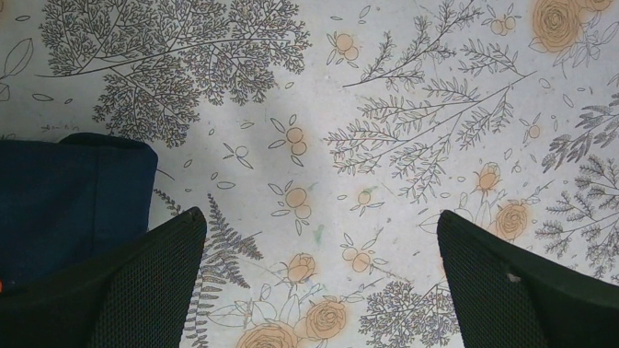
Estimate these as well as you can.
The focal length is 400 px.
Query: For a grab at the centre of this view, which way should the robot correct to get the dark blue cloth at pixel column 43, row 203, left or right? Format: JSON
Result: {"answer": "left"}
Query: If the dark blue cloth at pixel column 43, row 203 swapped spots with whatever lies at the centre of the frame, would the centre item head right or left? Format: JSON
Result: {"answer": "left"}
